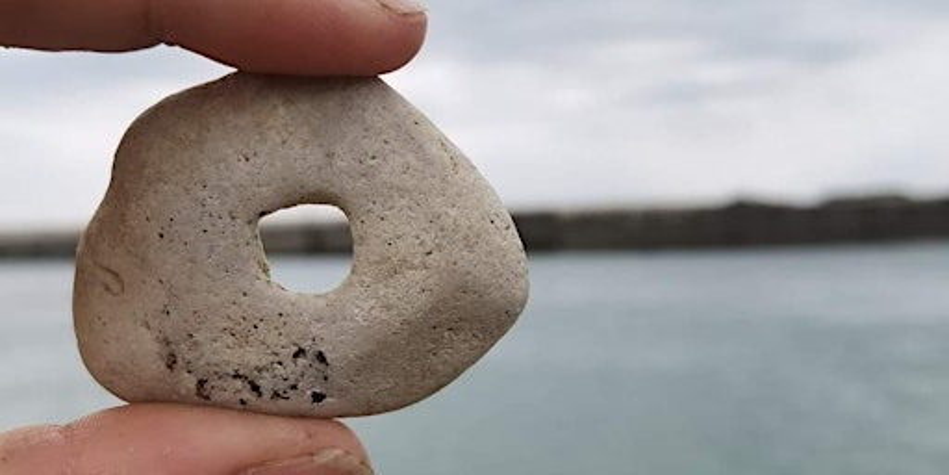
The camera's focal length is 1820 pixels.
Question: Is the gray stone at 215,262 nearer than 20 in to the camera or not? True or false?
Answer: True

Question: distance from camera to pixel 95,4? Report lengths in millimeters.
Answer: 261

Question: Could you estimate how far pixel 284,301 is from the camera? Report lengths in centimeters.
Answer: 27.9

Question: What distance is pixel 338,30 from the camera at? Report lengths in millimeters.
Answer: 261

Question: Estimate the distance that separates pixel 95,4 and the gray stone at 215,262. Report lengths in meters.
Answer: 0.044

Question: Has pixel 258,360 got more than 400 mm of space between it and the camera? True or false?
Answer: False

